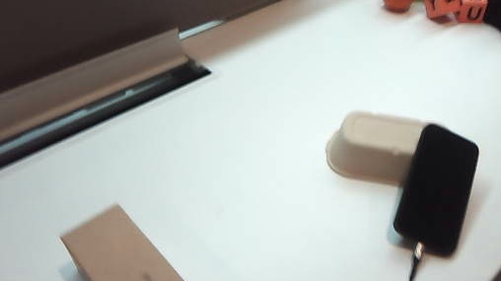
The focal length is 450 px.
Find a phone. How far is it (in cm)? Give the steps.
Pixel: (438, 183)
Edges: (405, 181), (468, 197)
Apparent size = √((468 − 405)² + (197 − 181)²) = 65 px
Real size ≈ 8.3 cm
Distance from the camera = focal length × real size / apparent size = 450 × 8.3 / 65 = 57.5 cm
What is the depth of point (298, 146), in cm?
67.9
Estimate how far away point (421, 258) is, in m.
0.532
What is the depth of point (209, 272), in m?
0.515
